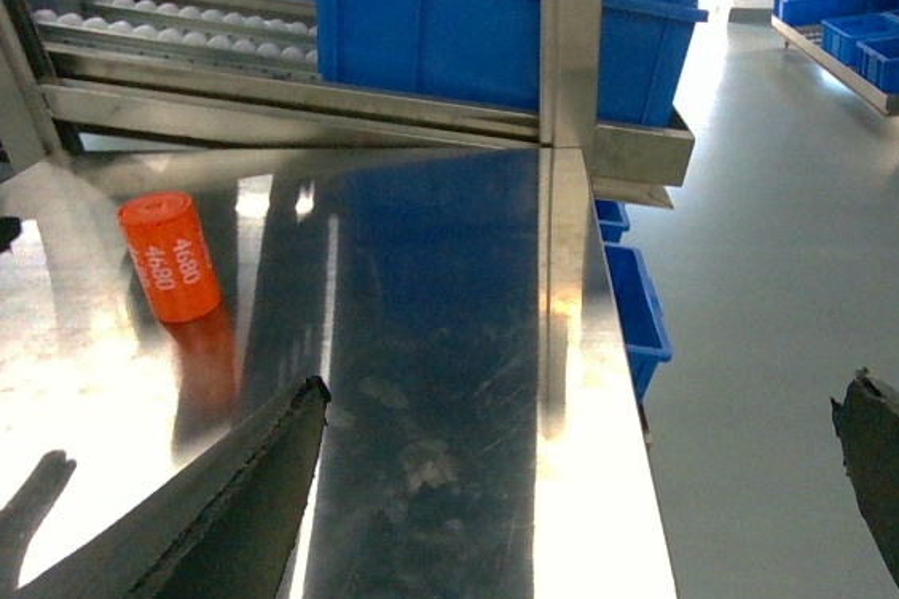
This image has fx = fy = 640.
length estimate for the capacitor: 9.3 centimeters
range to the capacitor: 43.0 centimeters
